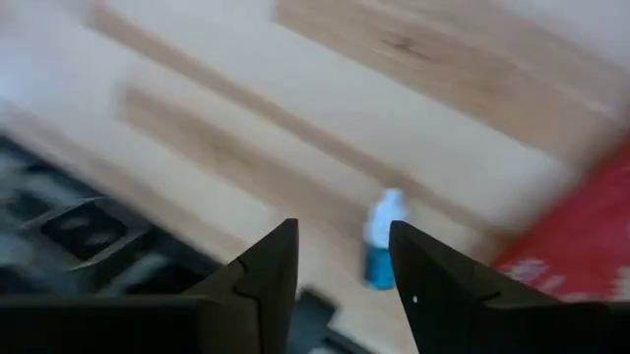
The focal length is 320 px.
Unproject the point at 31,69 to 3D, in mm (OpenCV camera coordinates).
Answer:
(-173, -67, 193)

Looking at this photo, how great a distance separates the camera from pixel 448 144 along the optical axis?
0.14 meters

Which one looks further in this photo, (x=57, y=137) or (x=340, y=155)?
(x=57, y=137)

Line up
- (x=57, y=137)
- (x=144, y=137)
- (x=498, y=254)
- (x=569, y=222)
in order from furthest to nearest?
1. (x=57, y=137)
2. (x=144, y=137)
3. (x=498, y=254)
4. (x=569, y=222)

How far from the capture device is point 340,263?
0.17m

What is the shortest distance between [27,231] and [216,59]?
0.480 ft

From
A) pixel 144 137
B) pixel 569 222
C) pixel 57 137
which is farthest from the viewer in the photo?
pixel 57 137

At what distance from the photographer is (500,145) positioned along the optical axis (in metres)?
0.13

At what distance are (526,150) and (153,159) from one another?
0.629 feet

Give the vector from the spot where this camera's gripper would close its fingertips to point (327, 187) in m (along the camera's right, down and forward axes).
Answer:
(-0.005, -0.014, 0.053)

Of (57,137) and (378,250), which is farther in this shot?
(57,137)

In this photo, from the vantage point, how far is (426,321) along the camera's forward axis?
0.08 meters

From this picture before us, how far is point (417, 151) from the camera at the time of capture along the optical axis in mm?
143

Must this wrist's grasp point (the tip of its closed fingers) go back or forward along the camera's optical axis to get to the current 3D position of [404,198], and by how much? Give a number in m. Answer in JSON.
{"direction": "forward", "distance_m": 0.043}

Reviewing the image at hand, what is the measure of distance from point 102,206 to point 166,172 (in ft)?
0.18

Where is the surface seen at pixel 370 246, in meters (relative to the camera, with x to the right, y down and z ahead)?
(0.028, 0.034, 0.163)

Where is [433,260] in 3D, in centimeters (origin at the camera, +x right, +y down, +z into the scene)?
(2.8, 1.9, 7.5)

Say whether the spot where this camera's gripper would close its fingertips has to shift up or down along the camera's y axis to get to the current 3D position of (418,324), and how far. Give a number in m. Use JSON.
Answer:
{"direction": "down", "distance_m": 0.020}

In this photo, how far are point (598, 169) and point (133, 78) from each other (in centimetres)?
21.9

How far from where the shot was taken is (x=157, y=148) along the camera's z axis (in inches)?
7.27

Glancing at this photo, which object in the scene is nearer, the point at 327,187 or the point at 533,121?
the point at 533,121

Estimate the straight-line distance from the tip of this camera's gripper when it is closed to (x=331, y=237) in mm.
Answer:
63

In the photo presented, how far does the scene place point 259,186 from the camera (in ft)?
0.57

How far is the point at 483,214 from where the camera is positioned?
14.4cm

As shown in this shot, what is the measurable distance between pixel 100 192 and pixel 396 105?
0.20 meters

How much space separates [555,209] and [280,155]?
4.83 inches

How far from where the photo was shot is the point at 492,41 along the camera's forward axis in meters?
0.12
